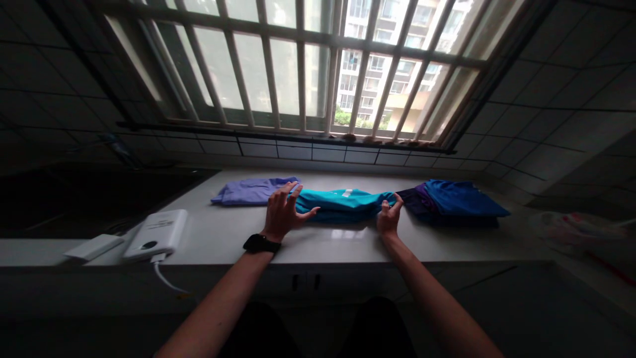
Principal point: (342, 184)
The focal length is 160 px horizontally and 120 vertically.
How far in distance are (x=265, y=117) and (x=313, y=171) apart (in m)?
0.34

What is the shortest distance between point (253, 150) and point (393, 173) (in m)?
0.68

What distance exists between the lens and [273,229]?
1.112 feet

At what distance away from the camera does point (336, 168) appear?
2.497 feet

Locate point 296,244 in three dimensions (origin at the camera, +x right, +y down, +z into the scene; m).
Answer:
(-0.110, 0.192, 0.377)

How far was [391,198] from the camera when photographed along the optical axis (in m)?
0.45

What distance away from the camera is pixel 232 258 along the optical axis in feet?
1.09

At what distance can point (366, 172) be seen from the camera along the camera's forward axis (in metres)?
0.79

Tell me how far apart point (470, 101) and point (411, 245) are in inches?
27.96

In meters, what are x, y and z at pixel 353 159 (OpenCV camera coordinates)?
(0.055, -0.152, 0.734)

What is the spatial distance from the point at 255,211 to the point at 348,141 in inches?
19.56

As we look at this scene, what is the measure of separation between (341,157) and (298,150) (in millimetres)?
192

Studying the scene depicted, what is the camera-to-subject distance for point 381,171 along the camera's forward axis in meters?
0.79

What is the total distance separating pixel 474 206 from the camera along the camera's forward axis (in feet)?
1.50

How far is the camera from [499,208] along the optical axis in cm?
46.9

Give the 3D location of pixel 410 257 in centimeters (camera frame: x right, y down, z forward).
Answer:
(14.2, 20.0, 32.0)

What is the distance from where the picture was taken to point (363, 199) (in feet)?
1.46
